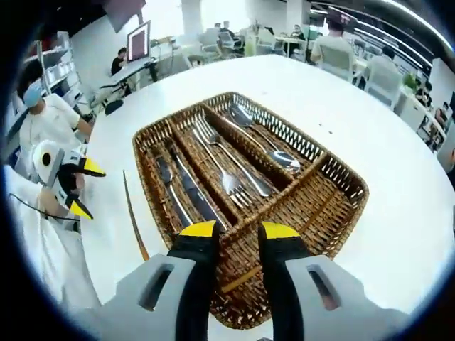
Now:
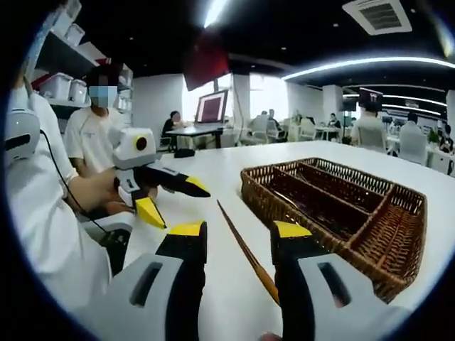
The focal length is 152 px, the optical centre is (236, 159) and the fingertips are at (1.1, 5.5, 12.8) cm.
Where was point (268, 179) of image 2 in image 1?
[166, 135]
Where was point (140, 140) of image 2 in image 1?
[44, 157]
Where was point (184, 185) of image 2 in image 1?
[86, 171]
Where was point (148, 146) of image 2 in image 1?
[51, 157]
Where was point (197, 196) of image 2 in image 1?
[99, 176]
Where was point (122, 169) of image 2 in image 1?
[51, 185]
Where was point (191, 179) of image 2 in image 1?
[88, 163]
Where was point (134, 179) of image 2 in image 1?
[62, 187]
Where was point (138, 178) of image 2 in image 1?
[63, 184]
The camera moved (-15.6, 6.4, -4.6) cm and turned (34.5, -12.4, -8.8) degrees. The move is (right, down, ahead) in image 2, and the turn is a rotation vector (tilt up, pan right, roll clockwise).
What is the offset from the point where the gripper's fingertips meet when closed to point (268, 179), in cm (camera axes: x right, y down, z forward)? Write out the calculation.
Match in image 1: (166, 135)
Lens distortion: too large to triangulate
Estimated depth ≈ 34.5 cm
Right of the camera ≈ 7.5 cm
Down from the camera ≈ 4.7 cm
Offset = (right, down, depth) − fingertips = (7.5, 4.7, 34.5) − (1.1, 5.5, 12.8) = (6.4, -0.8, 21.7) cm
Would closing now pinch that exact spot? no
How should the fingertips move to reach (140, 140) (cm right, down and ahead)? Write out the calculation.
Match in image 1: (44, 157)
Lens distortion: too large to triangulate
Estimated depth ≈ 20.7 cm
Right of the camera ≈ -15.4 cm
Down from the camera ≈ -3.0 cm
Offset = (right, down, depth) − fingertips = (-15.4, -3.0, 20.7) − (1.1, 5.5, 12.8) = (-16.5, -8.5, 7.9) cm
Would closing now pinch that exact spot? no
